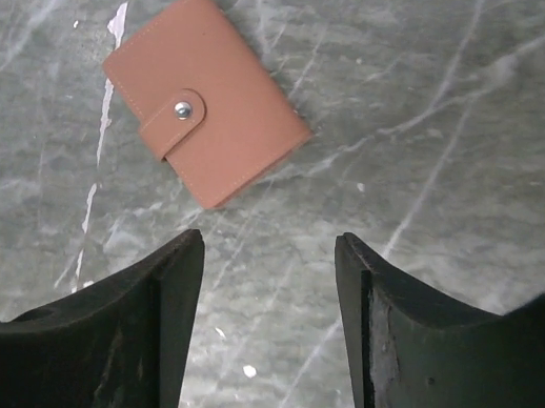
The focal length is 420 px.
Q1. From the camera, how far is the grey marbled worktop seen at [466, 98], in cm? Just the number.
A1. 23.9

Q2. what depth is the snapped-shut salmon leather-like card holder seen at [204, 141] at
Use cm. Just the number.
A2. 22.9

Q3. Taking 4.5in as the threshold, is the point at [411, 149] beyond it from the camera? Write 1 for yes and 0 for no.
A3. 1

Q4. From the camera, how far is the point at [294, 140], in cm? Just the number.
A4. 22.6

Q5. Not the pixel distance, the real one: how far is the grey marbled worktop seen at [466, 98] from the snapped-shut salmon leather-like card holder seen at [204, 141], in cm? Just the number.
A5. 15.5

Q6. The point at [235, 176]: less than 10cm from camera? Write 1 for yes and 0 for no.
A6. 0

